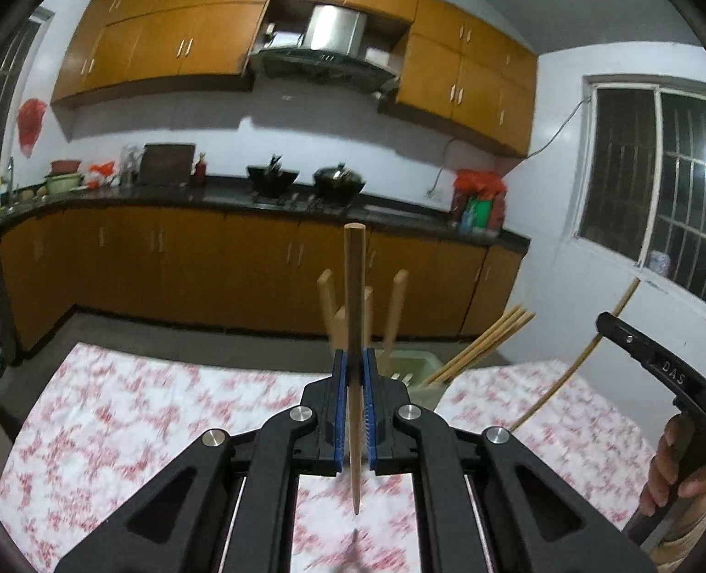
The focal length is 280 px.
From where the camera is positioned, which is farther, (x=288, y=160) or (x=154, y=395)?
(x=288, y=160)

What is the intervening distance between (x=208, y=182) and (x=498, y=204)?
214.8cm

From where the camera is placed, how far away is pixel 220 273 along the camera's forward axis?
4.551ft

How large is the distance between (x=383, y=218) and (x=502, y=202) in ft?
3.625

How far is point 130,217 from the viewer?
1.135 metres

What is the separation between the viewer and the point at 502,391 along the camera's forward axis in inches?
20.75

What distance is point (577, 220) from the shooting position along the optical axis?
141.3 centimetres

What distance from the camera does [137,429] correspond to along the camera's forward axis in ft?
0.871

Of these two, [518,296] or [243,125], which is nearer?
[243,125]

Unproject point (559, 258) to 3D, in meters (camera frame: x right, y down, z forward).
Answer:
(1.354, -0.187, 1.491)

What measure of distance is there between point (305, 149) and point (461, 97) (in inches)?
44.22

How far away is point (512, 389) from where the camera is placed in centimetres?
53.5

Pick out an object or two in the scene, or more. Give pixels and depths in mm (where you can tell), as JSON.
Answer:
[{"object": "wooden chopstick", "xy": [355, 309]}, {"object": "barred window", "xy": [655, 185]}, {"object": "pale green holder", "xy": [417, 367], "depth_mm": 347}]

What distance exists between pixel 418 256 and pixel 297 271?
2.267ft

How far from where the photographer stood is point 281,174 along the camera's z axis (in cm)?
142.8

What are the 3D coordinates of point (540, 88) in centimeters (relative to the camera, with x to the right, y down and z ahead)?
(148.3, -157.4, 145.9)

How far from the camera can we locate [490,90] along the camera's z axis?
1463 millimetres

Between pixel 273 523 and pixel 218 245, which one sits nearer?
pixel 273 523
